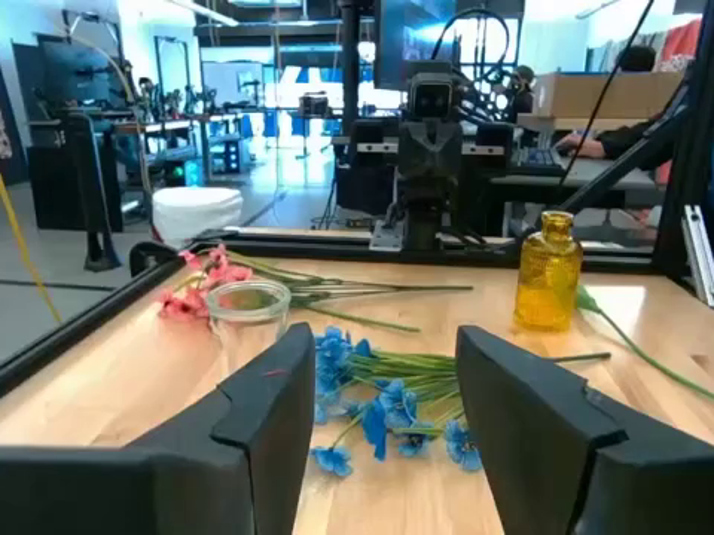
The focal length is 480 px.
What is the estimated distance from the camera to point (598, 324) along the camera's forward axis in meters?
0.560

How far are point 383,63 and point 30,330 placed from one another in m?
2.122

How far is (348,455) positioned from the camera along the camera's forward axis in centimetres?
34.4

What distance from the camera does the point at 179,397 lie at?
1.341 ft

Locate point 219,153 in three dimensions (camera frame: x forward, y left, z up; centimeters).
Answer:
(509.1, 146.7, 121.0)

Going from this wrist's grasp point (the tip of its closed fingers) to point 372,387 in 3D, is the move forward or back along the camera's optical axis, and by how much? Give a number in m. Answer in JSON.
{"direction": "forward", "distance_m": 0.318}

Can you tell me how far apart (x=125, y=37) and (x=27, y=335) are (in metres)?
3.437

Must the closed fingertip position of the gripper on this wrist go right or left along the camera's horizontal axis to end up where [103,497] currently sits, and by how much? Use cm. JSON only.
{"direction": "left", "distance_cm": 2.6}

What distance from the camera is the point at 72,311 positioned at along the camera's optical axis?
2.486 metres

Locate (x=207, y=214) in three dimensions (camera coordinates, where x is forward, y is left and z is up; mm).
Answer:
(2342, 734, 258)

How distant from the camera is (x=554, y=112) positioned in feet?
6.856

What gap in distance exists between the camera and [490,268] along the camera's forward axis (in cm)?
74.8

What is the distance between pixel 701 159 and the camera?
663mm

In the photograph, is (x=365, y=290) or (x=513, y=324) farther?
(x=365, y=290)

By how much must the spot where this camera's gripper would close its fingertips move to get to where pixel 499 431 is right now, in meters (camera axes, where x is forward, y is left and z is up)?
(-0.022, -0.019, -0.010)

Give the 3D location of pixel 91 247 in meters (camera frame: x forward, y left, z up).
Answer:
(3.129, 1.762, 0.133)

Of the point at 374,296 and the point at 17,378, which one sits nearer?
the point at 17,378

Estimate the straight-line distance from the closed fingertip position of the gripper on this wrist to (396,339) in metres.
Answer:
0.415

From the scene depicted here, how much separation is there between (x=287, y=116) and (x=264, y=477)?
517.8cm

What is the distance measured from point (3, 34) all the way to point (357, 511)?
6130mm

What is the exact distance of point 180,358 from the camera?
469 mm

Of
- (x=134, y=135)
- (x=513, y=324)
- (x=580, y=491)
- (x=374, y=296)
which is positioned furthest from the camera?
(x=134, y=135)

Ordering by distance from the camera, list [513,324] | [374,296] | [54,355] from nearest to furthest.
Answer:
[54,355]
[513,324]
[374,296]

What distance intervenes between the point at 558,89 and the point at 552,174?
1186 millimetres

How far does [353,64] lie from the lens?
1.270 m

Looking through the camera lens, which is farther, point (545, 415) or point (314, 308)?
point (314, 308)

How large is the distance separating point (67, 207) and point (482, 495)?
436.0cm
